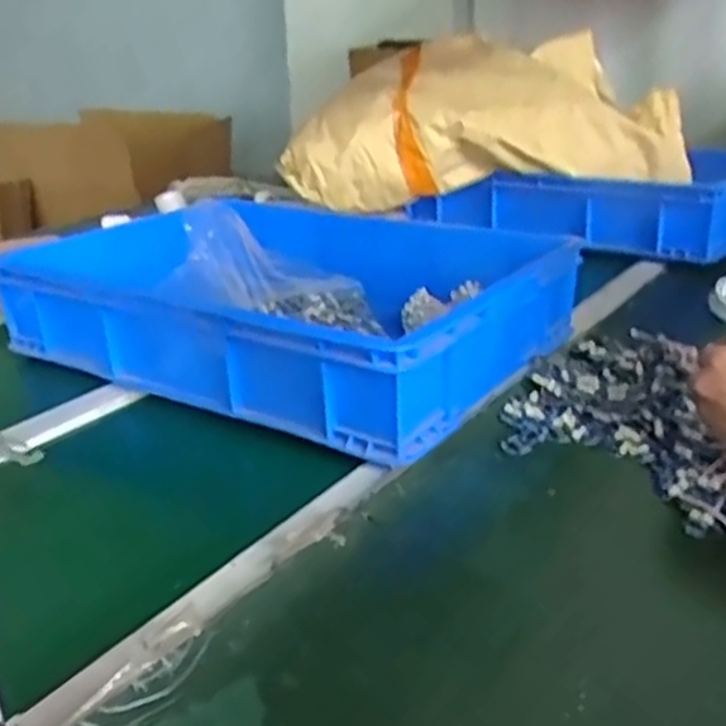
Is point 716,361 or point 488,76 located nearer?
point 716,361

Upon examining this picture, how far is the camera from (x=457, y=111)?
1.363 m

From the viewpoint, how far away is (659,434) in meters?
0.759

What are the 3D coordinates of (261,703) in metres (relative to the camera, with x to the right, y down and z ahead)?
(-0.060, 0.202, 0.483)

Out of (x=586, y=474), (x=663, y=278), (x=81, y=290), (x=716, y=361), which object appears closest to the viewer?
(x=716, y=361)

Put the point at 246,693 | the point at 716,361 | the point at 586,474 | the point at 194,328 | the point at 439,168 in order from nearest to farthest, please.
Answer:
1. the point at 246,693
2. the point at 716,361
3. the point at 586,474
4. the point at 194,328
5. the point at 439,168

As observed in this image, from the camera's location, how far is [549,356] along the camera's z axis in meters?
0.931

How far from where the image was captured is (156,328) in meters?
0.844

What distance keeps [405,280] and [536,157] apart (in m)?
0.461

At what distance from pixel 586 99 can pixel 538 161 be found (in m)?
0.121

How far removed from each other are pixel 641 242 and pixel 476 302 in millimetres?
626

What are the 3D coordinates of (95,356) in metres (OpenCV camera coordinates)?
(-0.298, -0.008, 0.912)

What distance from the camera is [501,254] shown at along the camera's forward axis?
0.992 metres

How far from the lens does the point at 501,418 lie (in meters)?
0.810

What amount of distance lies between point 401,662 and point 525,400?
0.384 metres

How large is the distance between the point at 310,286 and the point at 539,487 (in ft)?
1.338

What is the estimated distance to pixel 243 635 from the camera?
522mm

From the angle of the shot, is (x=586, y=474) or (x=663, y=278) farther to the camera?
(x=663, y=278)

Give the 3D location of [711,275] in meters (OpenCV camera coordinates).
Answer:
(0.515, -0.130, 1.213)

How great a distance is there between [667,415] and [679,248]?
0.552m

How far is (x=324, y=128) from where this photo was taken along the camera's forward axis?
1318 millimetres

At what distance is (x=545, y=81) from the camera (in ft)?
4.280

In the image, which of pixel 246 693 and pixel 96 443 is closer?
pixel 246 693
